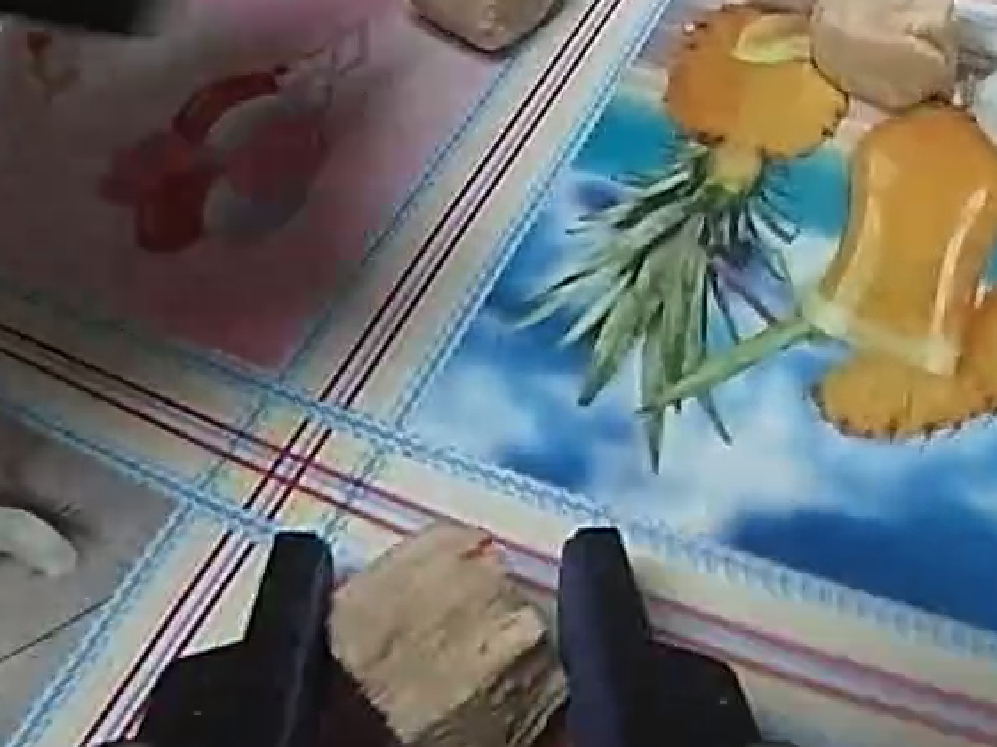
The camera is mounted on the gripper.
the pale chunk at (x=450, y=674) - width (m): 0.026
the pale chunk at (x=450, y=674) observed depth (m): 0.104
